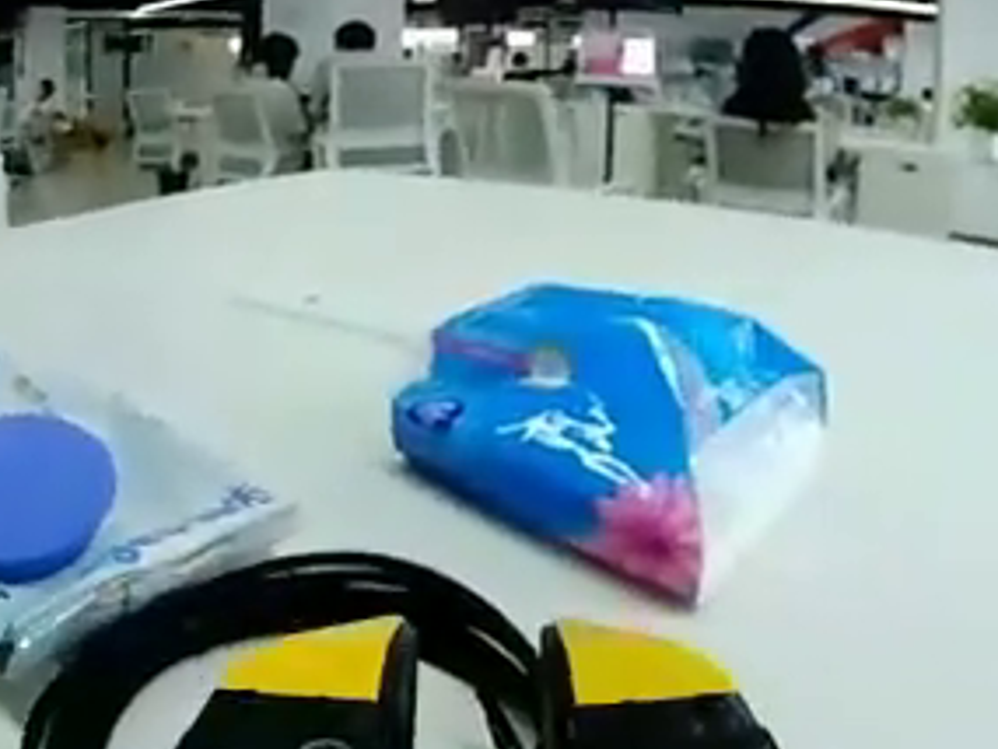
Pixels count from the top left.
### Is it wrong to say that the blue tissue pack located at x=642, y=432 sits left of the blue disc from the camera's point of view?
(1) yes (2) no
(1)

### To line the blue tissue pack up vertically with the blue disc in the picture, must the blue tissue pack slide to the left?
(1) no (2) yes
(2)

